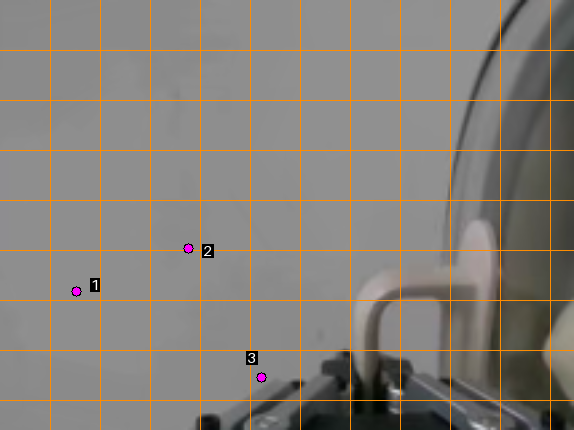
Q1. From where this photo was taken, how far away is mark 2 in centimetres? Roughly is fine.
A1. 51

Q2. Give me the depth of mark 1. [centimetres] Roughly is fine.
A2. 53

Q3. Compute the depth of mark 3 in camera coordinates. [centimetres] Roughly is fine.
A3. 51

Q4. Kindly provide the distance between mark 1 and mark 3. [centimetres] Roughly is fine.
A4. 20

